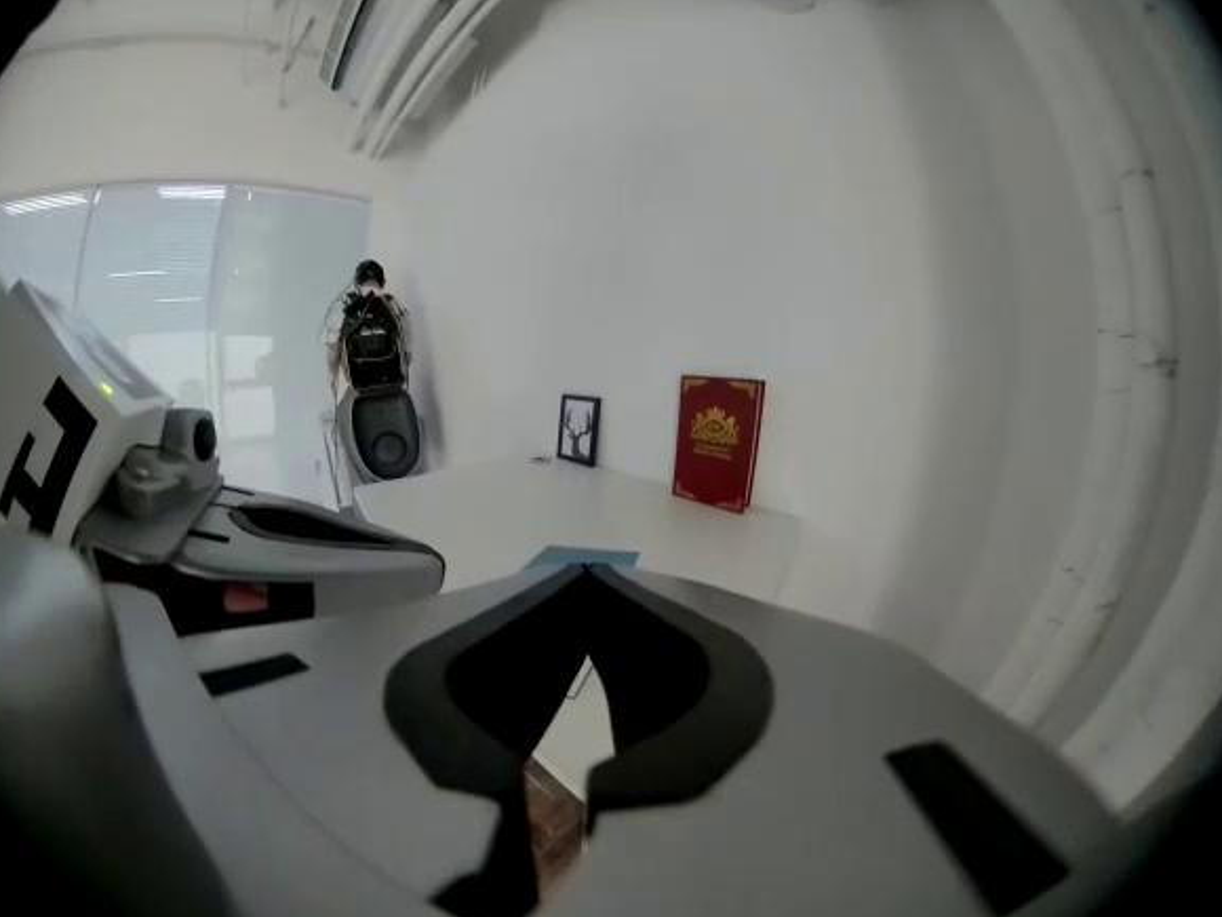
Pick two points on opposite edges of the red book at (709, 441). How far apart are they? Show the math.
Physical size ≈ 16.9 cm
Opposite edges: (676, 439), (756, 446)
Size in the image = √((756 - 676)² + (446 - 439)²) = 80 px
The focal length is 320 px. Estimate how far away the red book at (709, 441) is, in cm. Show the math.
Depth = focal length · physical size / size in the image = 320 · 16.9 / 80 = 67.6 cm
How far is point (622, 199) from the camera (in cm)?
78.3
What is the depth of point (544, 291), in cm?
102.2
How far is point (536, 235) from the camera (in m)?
1.03
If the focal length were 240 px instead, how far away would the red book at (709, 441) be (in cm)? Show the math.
Depth = focal length · physical size / size in the image = 240 · 16.9 / 80 = 50.7 cm
